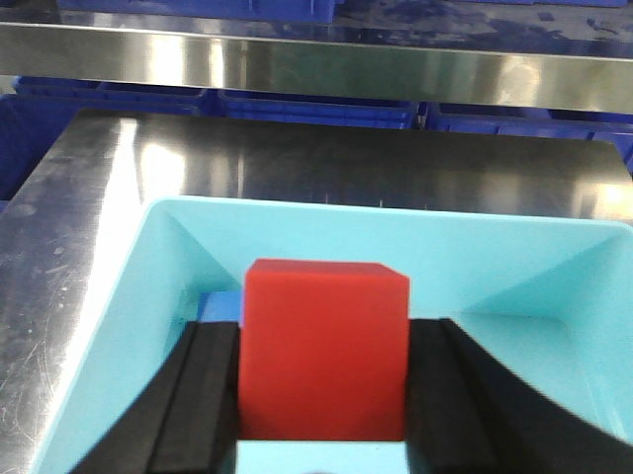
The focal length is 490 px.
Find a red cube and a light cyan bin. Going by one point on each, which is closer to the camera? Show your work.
Red cube: pixel (323, 348), depth: about 10.0 cm
Light cyan bin: pixel (537, 286), depth: about 36.0 cm
Comparison: 10.0 < 36.0
Closer: red cube
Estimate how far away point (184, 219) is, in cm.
33.5
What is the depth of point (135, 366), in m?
0.301
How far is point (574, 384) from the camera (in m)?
0.344
